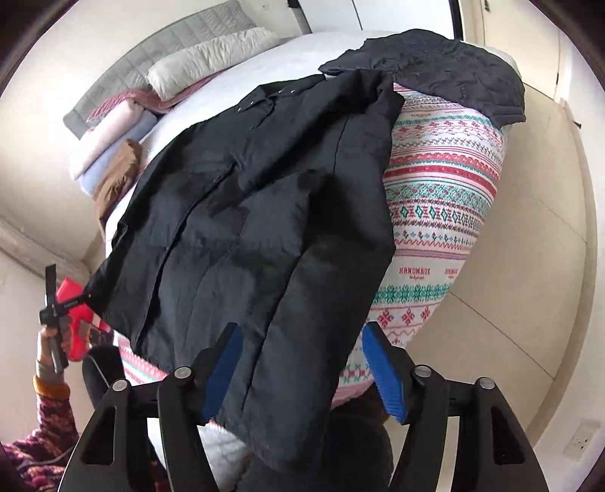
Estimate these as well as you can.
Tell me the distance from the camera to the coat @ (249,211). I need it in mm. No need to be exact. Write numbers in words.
three hundred two millimetres
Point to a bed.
(446,211)
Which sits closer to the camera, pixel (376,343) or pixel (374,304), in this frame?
pixel (376,343)
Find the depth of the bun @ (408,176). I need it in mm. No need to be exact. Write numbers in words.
not in the image
